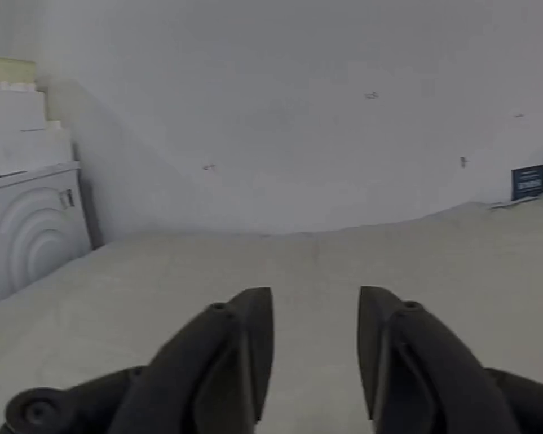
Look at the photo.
By what amount is the point at x=107, y=151 deeper than the point at x=507, y=3?
20 inches.
What depth does the camera see the point at x=431, y=97 at?
40 inches.
the depth at the point at x=464, y=311?
20 inches.
what's the real distance the point at x=431, y=97 to the point at x=240, y=72
29 inches.
100 inches — is the point at x=210, y=169 closer than that to the camera? Yes or no?
Yes.
Let me know the depth of the point at x=240, y=72.
44 inches.
Along the viewing direction, how far away is the point at x=133, y=51?
46 inches.
what is distance between the point at x=464, y=311 and the point at x=107, y=151
57 inches.
